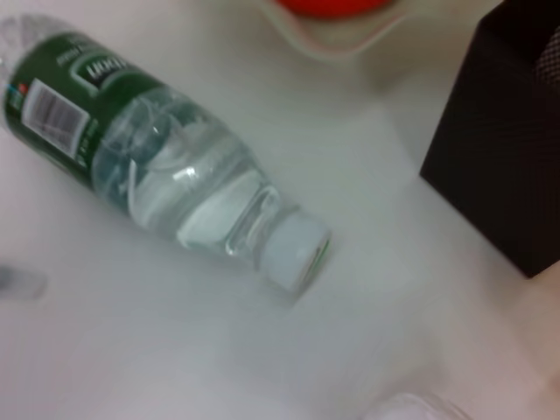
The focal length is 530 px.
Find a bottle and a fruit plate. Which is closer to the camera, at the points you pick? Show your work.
Bottle: at (152, 153), depth ≈ 21.8 cm
Fruit plate: at (324, 39), depth ≈ 29.4 cm
Compare the depths: 21.8 < 29.4
Closer: bottle
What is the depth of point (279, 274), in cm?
21.9
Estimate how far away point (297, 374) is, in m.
0.240
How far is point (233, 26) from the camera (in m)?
0.303
